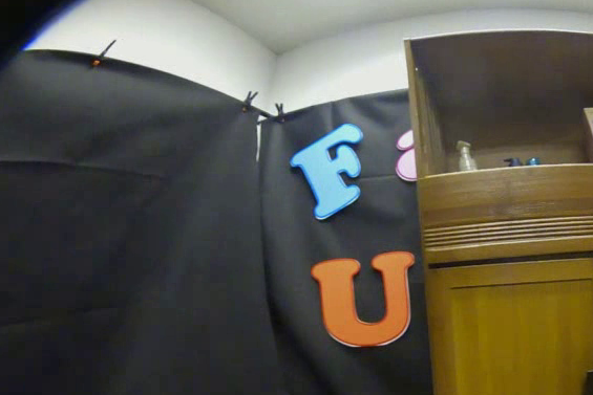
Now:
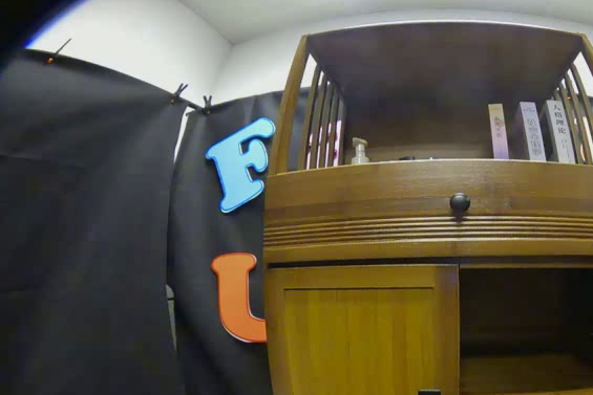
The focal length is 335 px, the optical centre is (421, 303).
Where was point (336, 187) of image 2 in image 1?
[494, 188]
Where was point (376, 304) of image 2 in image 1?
[543, 297]
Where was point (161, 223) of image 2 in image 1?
[251, 232]
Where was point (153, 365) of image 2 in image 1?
[255, 375]
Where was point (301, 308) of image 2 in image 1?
[469, 305]
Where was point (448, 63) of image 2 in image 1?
[541, 68]
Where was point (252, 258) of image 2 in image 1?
[356, 263]
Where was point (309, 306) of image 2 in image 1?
[476, 303]
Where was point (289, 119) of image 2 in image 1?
[419, 123]
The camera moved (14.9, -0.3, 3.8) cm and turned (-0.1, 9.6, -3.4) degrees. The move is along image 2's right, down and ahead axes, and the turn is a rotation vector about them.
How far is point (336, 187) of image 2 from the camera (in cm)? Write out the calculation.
Same point in image 1: (494, 188)
Lens distortion: too large to triangulate
Depth by eye: about 41.3 cm
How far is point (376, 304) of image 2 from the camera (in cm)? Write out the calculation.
Same point in image 1: (543, 297)
Lens distortion: too large to triangulate
Depth by eye: about 42.1 cm
